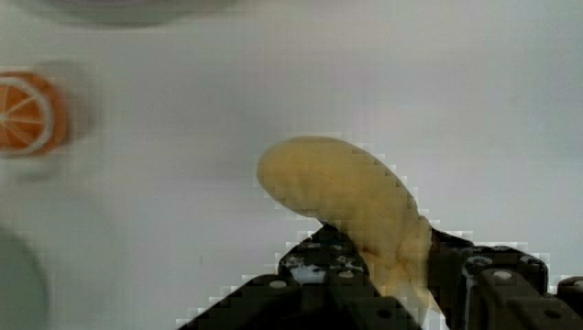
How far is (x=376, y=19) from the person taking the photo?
0.29 metres

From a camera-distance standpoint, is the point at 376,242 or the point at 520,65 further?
the point at 520,65

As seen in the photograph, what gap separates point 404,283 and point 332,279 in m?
0.06

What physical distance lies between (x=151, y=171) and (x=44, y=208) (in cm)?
8.0

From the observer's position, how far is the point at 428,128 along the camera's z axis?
287 millimetres

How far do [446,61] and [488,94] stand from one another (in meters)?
0.04

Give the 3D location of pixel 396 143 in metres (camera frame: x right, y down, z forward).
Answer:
(0.066, -0.011, 0.287)

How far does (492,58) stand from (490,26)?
0.068ft

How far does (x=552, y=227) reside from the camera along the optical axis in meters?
0.28

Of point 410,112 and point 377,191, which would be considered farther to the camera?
point 410,112

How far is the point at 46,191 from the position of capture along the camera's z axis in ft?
0.98

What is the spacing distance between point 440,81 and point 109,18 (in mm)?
231

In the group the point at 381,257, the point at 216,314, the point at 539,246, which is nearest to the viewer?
the point at 216,314

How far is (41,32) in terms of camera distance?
0.975 ft

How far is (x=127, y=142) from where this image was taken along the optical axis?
296 mm

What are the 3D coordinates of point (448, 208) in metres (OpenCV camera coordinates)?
(0.100, 0.032, 0.283)

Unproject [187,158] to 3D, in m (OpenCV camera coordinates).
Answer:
(-0.077, -0.001, 0.294)

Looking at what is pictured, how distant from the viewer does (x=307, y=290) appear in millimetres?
114

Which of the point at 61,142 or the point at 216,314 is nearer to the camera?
the point at 216,314

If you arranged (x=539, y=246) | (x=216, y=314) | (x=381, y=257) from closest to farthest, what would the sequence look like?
(x=216, y=314) < (x=381, y=257) < (x=539, y=246)

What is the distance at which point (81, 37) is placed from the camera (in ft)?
0.97

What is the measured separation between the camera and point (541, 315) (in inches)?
3.41

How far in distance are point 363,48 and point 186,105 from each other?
0.13m
